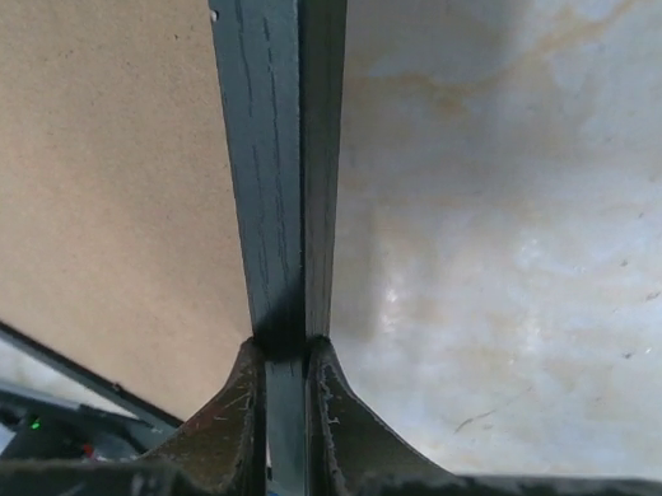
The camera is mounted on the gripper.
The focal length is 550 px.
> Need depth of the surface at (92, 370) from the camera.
14.3 in.
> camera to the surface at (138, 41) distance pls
6.0 in.
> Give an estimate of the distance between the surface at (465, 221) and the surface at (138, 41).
4.1 in.
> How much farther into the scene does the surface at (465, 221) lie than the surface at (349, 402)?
2.4 in.
